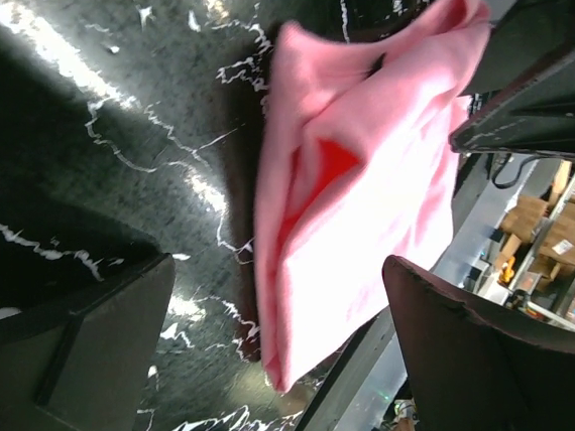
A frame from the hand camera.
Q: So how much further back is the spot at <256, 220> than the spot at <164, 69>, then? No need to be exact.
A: About 6 cm.
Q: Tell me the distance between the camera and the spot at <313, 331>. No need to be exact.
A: About 23 cm.
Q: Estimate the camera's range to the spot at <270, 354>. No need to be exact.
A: About 23 cm.
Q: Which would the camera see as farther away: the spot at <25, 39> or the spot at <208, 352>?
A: The spot at <208, 352>.
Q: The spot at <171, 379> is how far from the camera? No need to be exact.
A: About 19 cm.
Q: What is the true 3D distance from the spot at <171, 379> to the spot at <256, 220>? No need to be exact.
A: About 9 cm.
